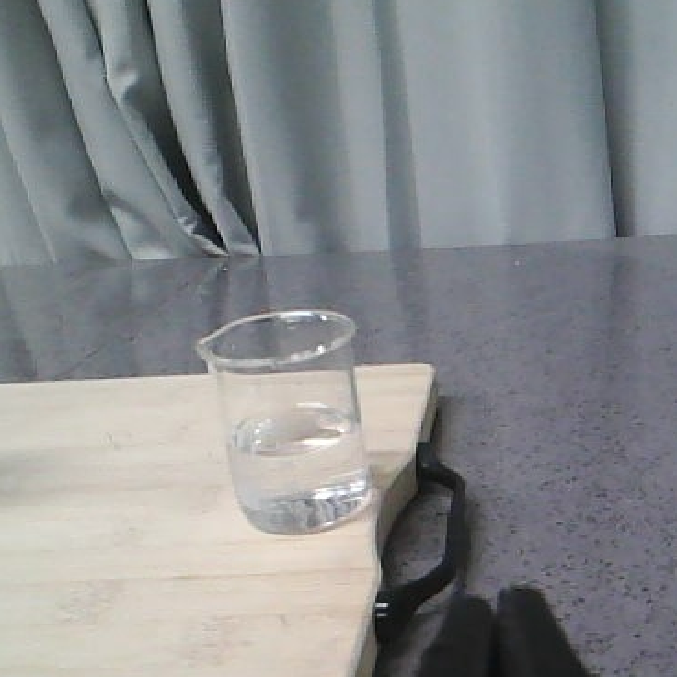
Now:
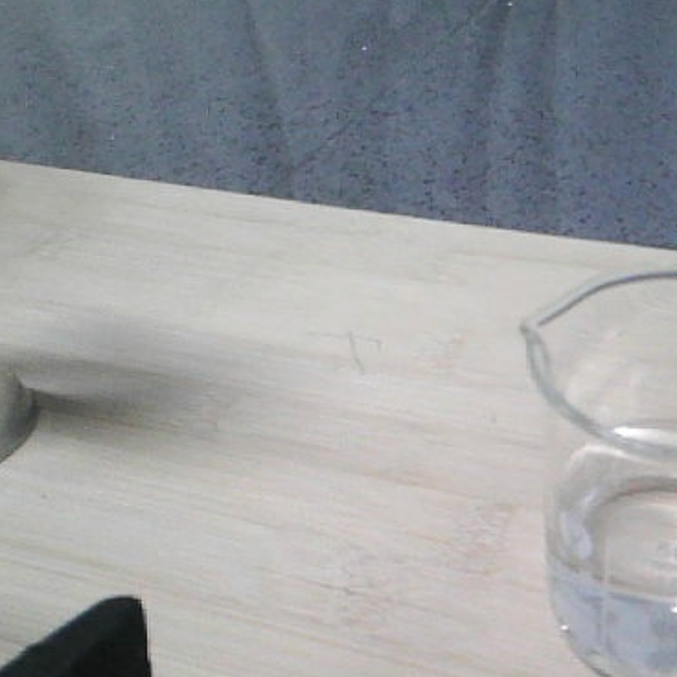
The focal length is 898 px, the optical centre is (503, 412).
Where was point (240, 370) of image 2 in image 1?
[32, 463]
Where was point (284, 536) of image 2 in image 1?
[73, 522]
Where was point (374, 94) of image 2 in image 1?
[120, 329]
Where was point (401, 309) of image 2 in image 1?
[145, 419]
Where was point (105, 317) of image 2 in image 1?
out of view
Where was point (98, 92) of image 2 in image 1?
out of view
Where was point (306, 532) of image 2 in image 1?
[88, 518]
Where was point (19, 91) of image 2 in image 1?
out of view
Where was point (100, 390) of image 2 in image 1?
out of view
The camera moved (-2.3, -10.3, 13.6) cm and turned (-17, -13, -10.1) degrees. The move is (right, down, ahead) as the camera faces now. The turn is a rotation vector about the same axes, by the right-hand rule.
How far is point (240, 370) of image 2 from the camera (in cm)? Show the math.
Match in image 1: (32, 463)
Lens distortion: small
Without the rotation = (32, 463) rotated by (17, 13, 10.1) degrees = (277, 136)
Disparity in y = 136 - 370 = -234 px
Pixels from centre = 136 - 412 = -276 px
Depth = (focal length × move down - pixels from centre × move ahead) / disparity = (898 × (-10.3) - (-276) × 13.6) / (-234) = (-9249.4 - (-3753.6)) / (-234) = -5495.8 / (-234) = 23.5 cm
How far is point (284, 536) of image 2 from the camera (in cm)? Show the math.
Match in image 1: (73, 522)
Lens distortion: small
Without the rotation = (73, 522) rotated by (17, 13, 10.1) degrees = (309, 200)
Disparity in y = 200 - 536 = -336 px
Pixels from centre = 200 - 412 = -212 px
Depth = (focal length × move down - pixels from centre × move ahead) / disparity = (898 × (-10.3) - (-212) × 13.6) / (-336) = (-9249.4 - (-2883.2)) / (-336) = -6366.2 / (-336) = 18.9 cm
